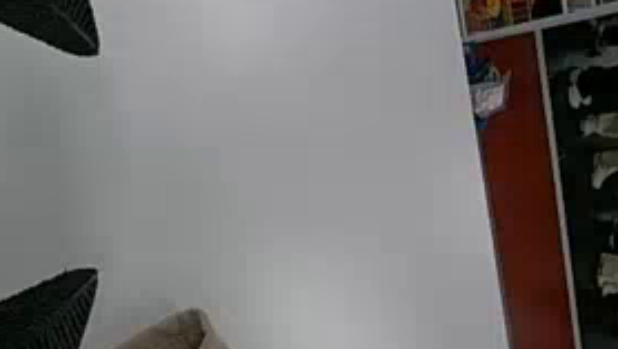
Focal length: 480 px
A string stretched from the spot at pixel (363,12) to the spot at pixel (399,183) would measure 160 mm.
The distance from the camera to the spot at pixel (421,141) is 487 mm.
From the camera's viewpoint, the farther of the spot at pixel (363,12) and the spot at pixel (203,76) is the spot at pixel (363,12).
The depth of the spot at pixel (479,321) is 570 mm.
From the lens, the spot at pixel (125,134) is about 273 mm away.
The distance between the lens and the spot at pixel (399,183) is 460 mm.
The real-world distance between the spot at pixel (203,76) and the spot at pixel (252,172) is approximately 74 mm.
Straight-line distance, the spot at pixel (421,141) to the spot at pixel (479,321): 235 mm.
